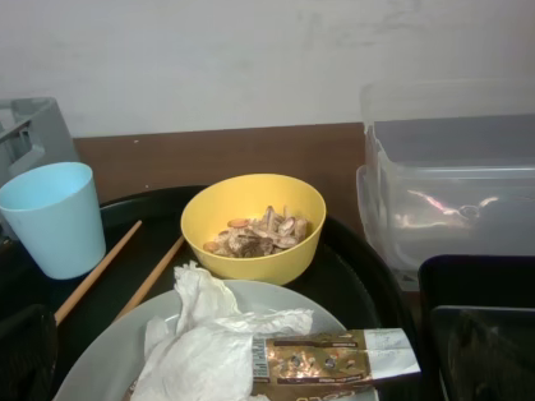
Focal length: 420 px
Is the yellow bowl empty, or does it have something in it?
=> The yellow bowl has some small brown and greyish pieces in it.
Please report the up or down distance, in the wrist camera image, between the gripper's pointing line and the gold-brown wrapper at <324, 360>.
=> down 113 mm
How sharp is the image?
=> Slightly soft and grainy, but clear enough to make out the objects.
If you want to line up with the gold-brown wrapper at <324, 360>, is it a left or a right move?
=> right
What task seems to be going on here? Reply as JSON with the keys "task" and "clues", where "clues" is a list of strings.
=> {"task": "probably clearing up or sorting used tableware and rubbish after a meal", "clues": ["crumpled white tissue on a plate", "a wrapper on the plate", "chopsticks, a cup and a bowl on a tray", "plastic containers nearby"]}
The gold-brown wrapper at <324, 360> — how far ahead of the fingertips along the approach axis?
=> 91 mm
